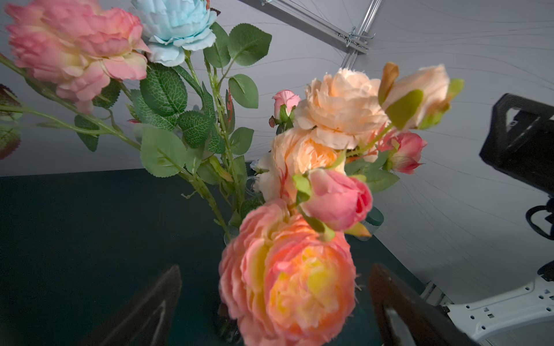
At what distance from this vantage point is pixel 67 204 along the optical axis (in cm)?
48.3

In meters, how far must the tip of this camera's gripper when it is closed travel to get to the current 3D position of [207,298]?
0.424

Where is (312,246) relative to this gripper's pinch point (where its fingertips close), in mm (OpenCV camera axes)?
(22, -8, 18)

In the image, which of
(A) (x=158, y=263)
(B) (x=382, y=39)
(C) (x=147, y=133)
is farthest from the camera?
(B) (x=382, y=39)

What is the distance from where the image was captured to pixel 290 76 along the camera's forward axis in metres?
0.766

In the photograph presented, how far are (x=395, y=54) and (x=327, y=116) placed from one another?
81.8 cm

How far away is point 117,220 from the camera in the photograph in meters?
0.495

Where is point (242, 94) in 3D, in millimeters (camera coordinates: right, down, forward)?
(-37, -81, 225)

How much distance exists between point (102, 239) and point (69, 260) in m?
0.060

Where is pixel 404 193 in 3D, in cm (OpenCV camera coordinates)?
(50.1, 9.1, 74.1)

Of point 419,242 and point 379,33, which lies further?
point 379,33

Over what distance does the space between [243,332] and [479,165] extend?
30.48 inches

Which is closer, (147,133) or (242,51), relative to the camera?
(147,133)

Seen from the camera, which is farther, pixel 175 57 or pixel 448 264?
pixel 448 264

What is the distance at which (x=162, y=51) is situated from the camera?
157 mm

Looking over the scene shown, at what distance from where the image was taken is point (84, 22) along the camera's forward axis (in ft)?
0.369

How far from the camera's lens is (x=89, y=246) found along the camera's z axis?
430 millimetres

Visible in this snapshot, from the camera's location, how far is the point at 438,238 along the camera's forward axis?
26.15 inches

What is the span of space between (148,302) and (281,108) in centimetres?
29.8

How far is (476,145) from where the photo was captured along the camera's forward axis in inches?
22.41

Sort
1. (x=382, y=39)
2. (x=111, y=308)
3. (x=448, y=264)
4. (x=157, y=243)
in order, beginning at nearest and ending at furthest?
(x=111, y=308) < (x=157, y=243) < (x=448, y=264) < (x=382, y=39)

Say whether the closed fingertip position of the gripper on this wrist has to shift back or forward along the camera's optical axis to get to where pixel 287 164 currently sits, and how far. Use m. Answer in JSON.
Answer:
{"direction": "forward", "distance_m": 0.052}

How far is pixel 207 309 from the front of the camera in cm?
41.1

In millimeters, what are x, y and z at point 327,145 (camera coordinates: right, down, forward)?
(37, -15, 136)

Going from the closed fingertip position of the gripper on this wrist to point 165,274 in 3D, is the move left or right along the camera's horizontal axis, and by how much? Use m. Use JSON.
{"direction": "left", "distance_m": 0.047}

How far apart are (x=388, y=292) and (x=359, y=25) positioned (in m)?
0.968

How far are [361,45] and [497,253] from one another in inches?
31.53
